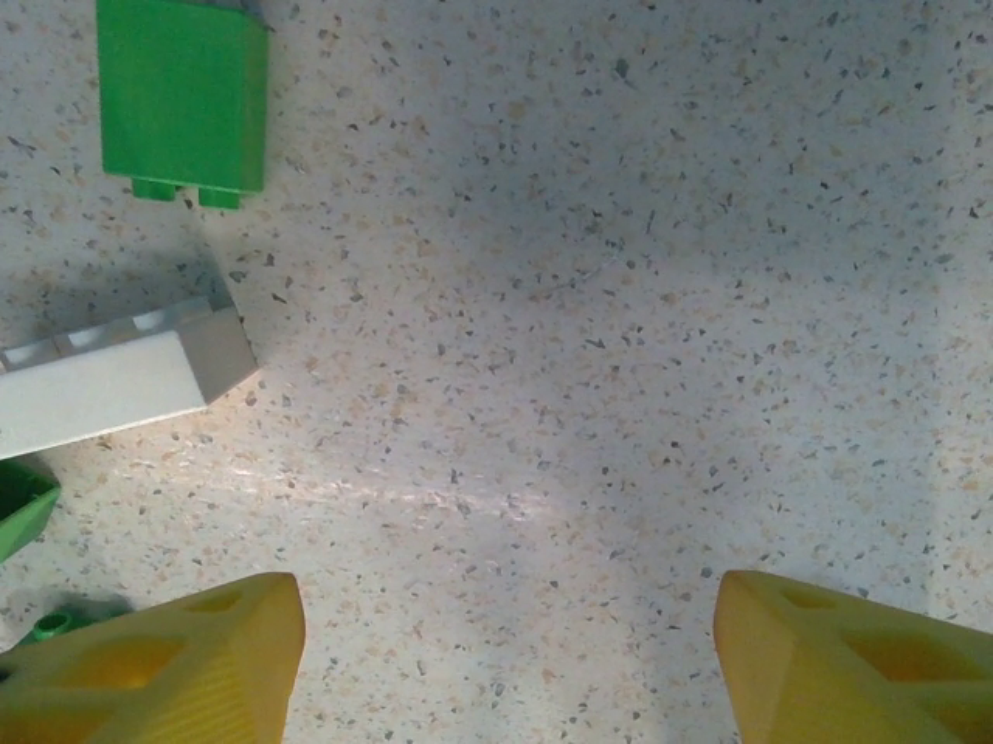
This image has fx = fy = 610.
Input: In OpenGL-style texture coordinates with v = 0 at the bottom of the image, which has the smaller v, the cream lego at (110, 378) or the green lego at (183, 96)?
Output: The cream lego
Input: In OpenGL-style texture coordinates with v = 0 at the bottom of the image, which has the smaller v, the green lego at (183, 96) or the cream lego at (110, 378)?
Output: The cream lego
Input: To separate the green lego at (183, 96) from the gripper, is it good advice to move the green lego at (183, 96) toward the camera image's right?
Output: No
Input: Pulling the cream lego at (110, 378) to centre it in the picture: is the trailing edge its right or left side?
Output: Left
